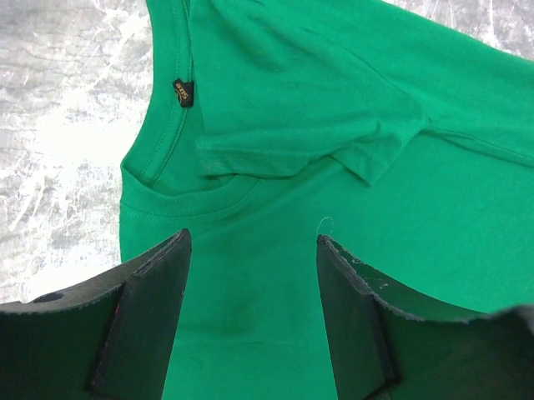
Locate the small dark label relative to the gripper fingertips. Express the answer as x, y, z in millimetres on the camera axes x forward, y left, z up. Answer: 77, 52, 97
